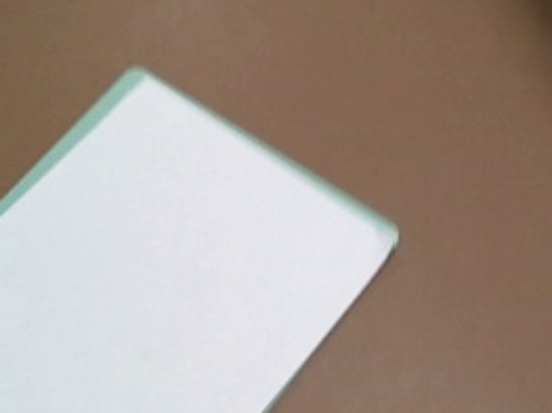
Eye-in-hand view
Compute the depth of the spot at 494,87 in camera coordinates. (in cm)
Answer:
52.6cm from the camera.
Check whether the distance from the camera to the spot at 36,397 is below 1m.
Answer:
yes
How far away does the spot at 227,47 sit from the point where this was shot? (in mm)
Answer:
Looks like 567mm.
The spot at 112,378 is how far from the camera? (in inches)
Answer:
Around 18.2in.
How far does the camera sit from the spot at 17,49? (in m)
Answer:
The depth is 0.587m.
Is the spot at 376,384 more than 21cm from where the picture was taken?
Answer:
yes
